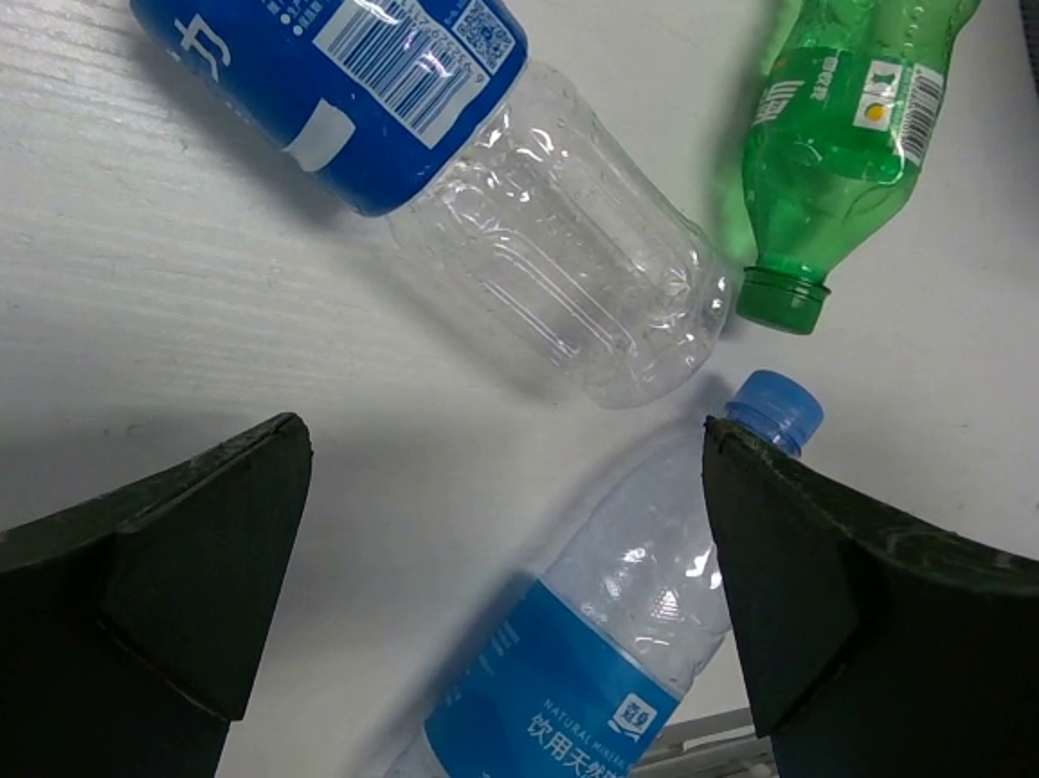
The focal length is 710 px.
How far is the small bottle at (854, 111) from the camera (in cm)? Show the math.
True span ≈ 5.8 cm
Edge pixels: (768, 82), (930, 138)
Apparent span = √((930 − 768)² + (138 − 82)²) = 171 px
Depth = focal length × true span / apparent span = 710 × 5.8 / 171 = 24.1 cm
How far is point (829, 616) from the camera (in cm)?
8.4
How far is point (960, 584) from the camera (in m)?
0.061
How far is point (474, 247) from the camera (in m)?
0.179
